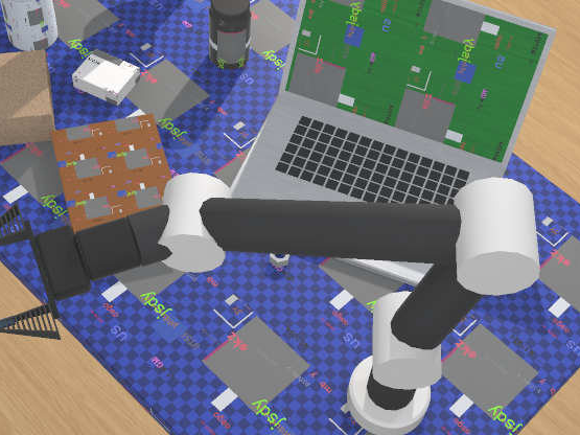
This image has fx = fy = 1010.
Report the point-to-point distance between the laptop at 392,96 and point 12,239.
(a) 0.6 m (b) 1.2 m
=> (a)
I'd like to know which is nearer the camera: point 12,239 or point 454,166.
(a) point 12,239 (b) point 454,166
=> (a)
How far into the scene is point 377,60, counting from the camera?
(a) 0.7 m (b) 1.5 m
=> (b)
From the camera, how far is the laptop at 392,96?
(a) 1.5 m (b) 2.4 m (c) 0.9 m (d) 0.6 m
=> (a)
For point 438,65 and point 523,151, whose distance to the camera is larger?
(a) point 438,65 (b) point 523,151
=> (b)
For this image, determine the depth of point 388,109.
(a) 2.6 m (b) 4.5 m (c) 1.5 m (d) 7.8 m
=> (c)
